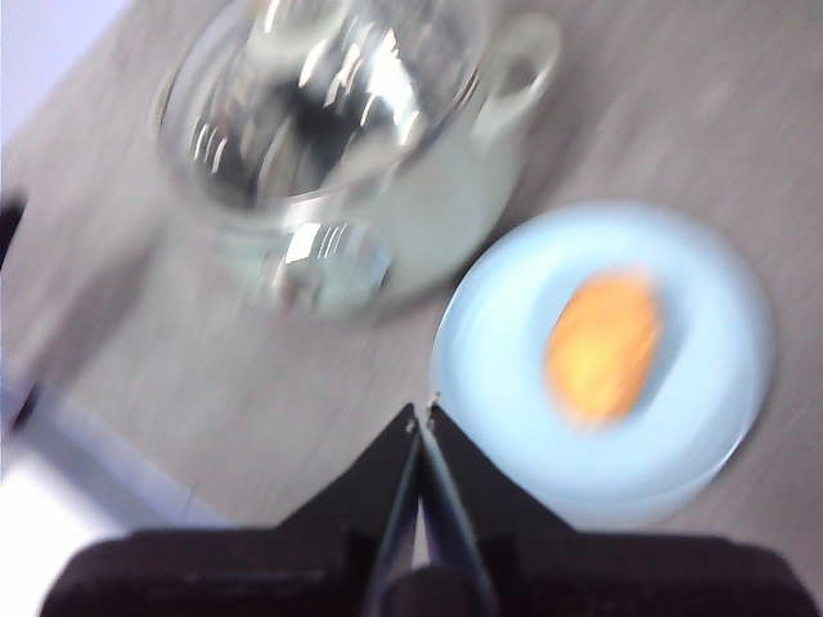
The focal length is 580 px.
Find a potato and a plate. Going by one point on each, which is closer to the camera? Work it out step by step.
Potato: pixel (605, 339), depth ~ 33.1 cm
Plate: pixel (489, 323), depth ~ 41.8 cm
Depths: 33.1 < 41.8
Answer: potato
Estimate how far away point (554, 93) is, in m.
0.511
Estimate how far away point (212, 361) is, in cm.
48.4
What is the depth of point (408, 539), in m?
0.109
